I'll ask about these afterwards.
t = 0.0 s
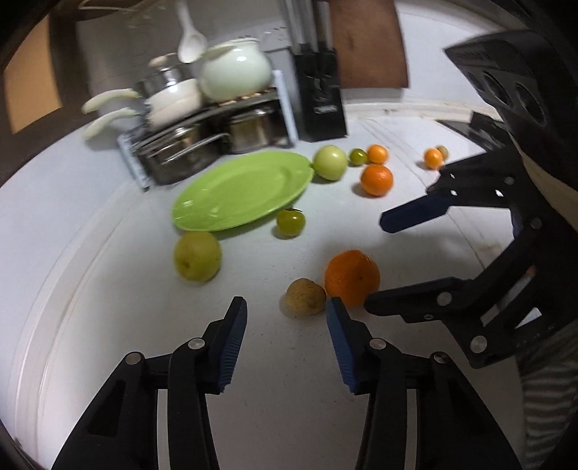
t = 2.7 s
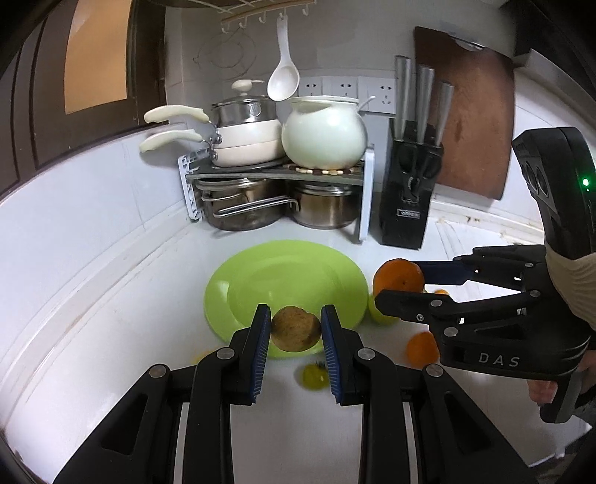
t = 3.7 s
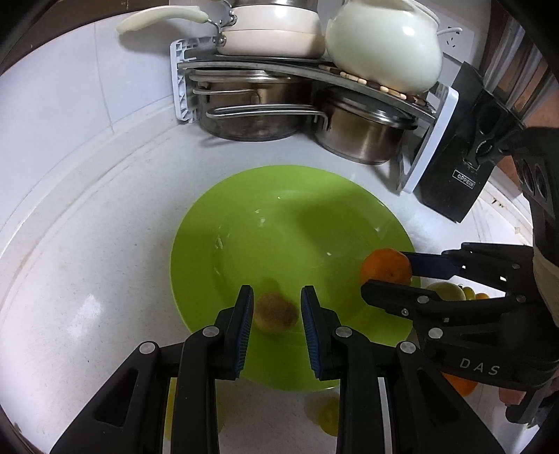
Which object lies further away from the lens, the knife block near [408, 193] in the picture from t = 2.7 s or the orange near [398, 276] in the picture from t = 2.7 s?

knife block

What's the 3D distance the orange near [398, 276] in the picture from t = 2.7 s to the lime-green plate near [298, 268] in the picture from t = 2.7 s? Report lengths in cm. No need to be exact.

22

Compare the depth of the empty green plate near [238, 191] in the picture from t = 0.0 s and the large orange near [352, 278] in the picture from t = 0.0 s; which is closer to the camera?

large orange

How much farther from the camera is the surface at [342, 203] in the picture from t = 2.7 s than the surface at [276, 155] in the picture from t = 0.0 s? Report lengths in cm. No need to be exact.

6

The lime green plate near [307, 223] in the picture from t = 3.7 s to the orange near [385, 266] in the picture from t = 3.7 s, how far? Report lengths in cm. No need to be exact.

9

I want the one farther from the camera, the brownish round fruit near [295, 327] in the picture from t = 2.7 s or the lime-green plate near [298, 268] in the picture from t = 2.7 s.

lime-green plate

